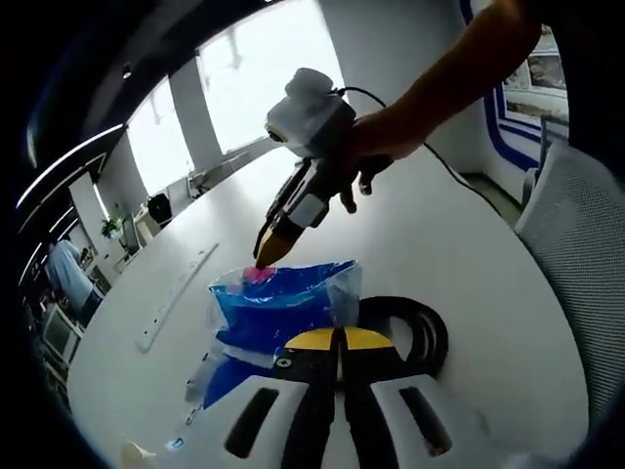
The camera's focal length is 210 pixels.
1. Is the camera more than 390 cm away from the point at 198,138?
no
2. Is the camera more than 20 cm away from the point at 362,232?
yes
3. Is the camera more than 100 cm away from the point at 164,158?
yes
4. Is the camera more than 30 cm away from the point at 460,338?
no
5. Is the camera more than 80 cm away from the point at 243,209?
no
